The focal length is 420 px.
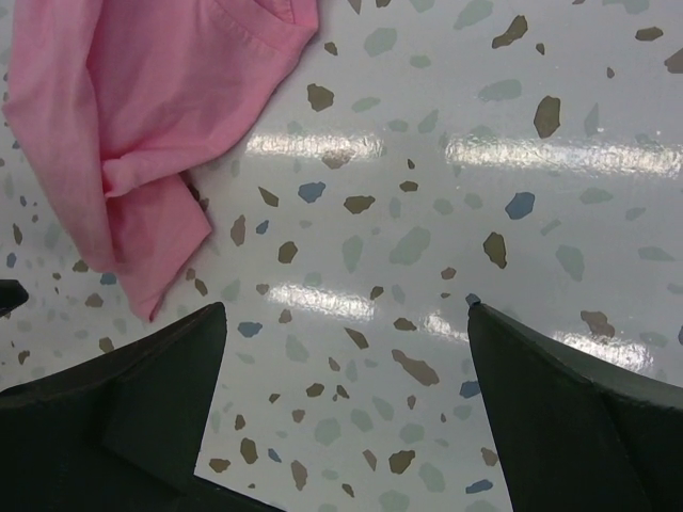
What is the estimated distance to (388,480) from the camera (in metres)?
0.26

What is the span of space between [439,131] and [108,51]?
19.1 centimetres

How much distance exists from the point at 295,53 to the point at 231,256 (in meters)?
0.14

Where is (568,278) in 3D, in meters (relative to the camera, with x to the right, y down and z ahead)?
(0.111, 0.008, 0.212)

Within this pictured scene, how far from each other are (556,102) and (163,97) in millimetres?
219

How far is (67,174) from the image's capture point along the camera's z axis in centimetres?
25.6

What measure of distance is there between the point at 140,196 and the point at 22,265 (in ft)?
0.60

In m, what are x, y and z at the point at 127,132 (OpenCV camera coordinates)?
(-0.135, -0.079, 0.252)

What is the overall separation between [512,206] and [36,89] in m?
0.29

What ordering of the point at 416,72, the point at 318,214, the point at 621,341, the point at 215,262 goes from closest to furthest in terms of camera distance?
the point at 621,341, the point at 416,72, the point at 318,214, the point at 215,262

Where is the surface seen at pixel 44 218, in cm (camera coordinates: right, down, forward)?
(-25.9, -3.8, 35.1)

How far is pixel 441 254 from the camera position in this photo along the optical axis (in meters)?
0.23

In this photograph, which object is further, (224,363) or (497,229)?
(224,363)

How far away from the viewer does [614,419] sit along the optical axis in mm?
67

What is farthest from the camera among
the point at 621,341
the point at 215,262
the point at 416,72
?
the point at 215,262

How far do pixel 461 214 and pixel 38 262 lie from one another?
0.36 meters

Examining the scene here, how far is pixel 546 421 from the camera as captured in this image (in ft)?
0.29

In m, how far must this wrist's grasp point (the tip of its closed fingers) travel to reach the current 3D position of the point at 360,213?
0.11

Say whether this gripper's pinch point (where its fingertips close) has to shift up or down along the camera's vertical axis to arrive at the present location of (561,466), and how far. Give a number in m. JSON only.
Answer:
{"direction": "down", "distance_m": 0.023}

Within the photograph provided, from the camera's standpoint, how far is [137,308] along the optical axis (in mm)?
313

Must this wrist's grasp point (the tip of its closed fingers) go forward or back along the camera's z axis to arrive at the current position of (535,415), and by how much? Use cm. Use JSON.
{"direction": "back", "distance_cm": 5.4}

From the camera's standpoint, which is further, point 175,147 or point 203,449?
point 203,449

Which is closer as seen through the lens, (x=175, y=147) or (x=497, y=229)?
(x=497, y=229)

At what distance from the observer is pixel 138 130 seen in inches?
9.96

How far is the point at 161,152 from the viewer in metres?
0.26

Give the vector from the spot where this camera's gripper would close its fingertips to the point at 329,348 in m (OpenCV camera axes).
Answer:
(-0.012, 0.036, 0.115)

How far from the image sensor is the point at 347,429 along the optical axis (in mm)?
265
